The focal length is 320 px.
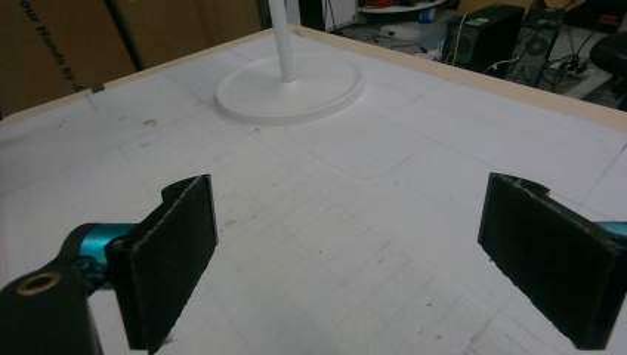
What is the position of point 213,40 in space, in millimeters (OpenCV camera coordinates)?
(-534, -735, 1723)

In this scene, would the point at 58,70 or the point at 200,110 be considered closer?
the point at 200,110

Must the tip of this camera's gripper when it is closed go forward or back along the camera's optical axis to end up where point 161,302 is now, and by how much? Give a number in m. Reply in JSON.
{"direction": "back", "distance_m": 0.043}

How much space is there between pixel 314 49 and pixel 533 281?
56.4 cm

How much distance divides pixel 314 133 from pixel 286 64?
13.5cm

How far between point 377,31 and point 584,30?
1.317 metres

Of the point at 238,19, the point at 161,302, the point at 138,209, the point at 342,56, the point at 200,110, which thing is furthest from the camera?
the point at 238,19

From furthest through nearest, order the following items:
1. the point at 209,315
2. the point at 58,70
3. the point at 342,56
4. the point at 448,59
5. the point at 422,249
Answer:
the point at 448,59 → the point at 58,70 → the point at 342,56 → the point at 422,249 → the point at 209,315

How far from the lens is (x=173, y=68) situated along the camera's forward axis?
0.571 m

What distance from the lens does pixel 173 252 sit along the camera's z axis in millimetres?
74

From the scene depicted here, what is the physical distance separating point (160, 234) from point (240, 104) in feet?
1.198

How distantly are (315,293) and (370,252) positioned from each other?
0.165 feet

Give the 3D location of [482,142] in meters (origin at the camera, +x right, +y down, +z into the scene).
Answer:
(0.168, -0.034, 0.318)

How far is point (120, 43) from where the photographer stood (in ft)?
4.771

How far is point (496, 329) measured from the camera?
0.602ft

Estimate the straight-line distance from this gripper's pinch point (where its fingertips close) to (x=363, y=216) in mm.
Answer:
153

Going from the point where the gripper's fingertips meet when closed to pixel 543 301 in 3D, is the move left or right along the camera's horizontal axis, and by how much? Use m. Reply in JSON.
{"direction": "right", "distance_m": 0.044}

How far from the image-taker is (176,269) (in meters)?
0.075

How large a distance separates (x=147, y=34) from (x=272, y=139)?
1.492 meters

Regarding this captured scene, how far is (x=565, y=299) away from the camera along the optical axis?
0.218 feet

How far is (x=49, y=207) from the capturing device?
311 millimetres

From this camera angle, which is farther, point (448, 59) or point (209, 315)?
point (448, 59)

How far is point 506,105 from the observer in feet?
1.197

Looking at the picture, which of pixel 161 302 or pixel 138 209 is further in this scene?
pixel 138 209

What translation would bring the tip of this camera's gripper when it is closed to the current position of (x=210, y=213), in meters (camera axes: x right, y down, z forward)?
(-0.040, 0.004, -0.016)

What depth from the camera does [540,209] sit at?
0.236 feet

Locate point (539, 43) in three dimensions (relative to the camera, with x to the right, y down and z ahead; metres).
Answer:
(1.015, -0.600, 1.432)
